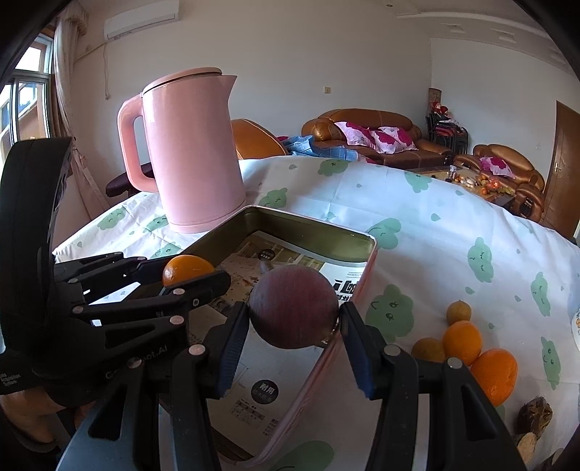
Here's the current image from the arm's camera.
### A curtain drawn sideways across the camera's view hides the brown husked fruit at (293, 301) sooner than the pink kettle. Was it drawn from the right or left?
Right.

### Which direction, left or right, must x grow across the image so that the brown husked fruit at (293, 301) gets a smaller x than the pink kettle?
Left.

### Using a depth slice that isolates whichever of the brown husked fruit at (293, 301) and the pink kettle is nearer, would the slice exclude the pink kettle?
Yes.

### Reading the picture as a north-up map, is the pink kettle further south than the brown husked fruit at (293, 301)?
No.

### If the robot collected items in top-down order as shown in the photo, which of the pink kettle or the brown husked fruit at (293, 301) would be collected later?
The brown husked fruit.

